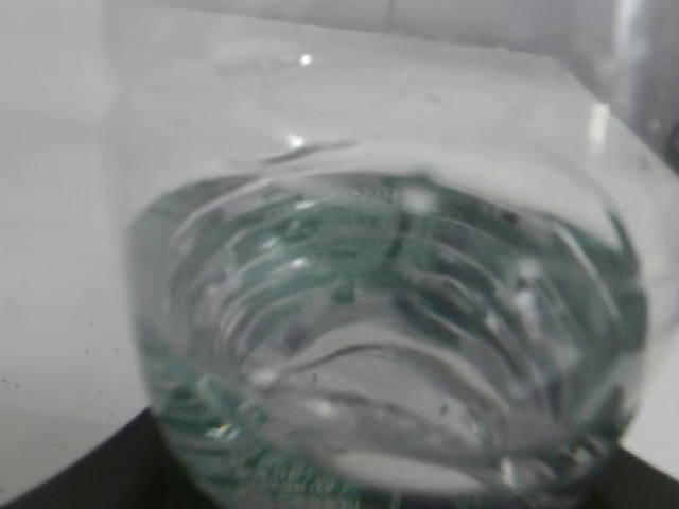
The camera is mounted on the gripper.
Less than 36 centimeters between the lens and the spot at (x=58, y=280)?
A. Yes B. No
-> A. Yes
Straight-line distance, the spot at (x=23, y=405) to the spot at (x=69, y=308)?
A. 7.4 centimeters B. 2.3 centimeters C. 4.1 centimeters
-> C. 4.1 centimeters
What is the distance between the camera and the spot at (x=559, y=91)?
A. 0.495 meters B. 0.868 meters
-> A. 0.495 meters
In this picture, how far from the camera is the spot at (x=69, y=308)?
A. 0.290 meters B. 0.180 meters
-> B. 0.180 meters
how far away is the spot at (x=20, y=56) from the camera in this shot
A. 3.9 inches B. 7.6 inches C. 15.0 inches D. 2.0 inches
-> C. 15.0 inches
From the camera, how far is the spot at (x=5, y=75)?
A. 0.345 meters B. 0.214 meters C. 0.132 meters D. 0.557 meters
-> A. 0.345 meters
